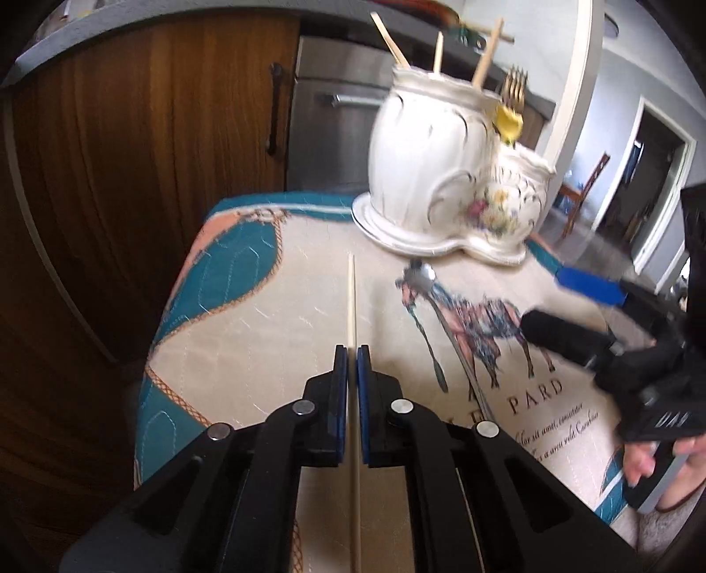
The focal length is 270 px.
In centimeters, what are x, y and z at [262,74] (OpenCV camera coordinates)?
(-12.5, -30.8, 28.4)

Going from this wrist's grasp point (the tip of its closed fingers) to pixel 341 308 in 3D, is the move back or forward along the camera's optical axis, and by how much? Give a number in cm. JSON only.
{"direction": "forward", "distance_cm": 4.8}

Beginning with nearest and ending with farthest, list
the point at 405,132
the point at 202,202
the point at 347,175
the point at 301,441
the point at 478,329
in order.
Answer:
the point at 301,441 < the point at 405,132 < the point at 478,329 < the point at 202,202 < the point at 347,175

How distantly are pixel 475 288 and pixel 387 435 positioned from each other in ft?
0.597

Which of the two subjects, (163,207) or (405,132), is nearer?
(405,132)

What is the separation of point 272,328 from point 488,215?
0.602 feet

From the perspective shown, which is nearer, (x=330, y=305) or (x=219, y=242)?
(x=330, y=305)

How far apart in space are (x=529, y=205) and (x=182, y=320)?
0.267 m

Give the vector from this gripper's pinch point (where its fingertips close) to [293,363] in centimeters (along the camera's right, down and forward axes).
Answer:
(-3.1, 0.6, 1.4)

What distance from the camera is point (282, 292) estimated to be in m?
0.179

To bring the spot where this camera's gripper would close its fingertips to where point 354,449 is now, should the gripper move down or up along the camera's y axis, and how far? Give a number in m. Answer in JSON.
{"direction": "down", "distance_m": 0.033}

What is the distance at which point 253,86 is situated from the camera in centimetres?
29.2

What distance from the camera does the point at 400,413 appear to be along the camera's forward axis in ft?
0.241

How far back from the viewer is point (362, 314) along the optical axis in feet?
0.583

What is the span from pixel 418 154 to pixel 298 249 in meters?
0.115

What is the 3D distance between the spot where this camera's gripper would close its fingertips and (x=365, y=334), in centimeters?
3.7

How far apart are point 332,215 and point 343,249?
0.053 meters

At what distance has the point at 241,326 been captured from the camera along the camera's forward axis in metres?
0.154

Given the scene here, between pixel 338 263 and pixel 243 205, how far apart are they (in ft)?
0.398

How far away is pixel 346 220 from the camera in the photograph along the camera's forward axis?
25.4 cm

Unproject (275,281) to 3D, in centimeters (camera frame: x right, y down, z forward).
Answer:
(-5.1, -0.5, 18.4)

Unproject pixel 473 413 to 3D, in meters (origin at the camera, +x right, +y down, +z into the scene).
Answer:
(0.073, 0.073, 0.135)

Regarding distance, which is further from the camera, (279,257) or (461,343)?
(279,257)

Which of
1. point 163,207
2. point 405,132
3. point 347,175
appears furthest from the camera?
point 347,175

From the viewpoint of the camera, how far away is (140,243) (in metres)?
0.346

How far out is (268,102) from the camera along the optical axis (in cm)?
32.2

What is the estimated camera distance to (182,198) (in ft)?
1.143
